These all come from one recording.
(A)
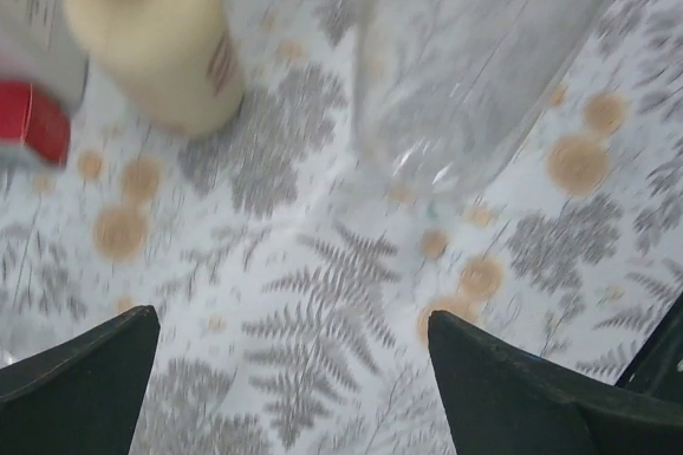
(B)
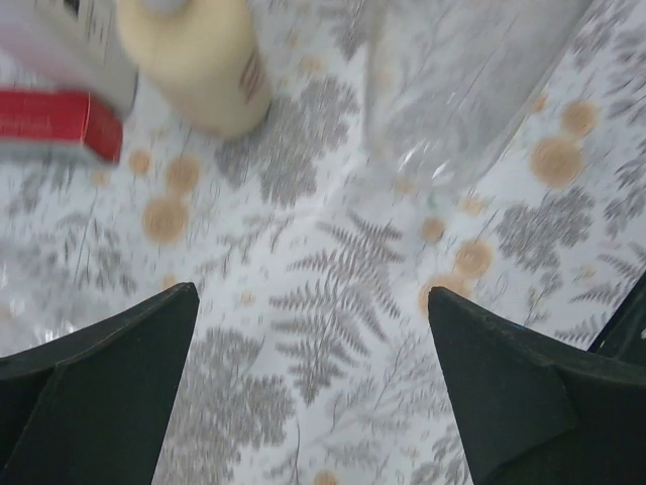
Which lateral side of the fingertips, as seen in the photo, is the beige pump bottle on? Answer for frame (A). left
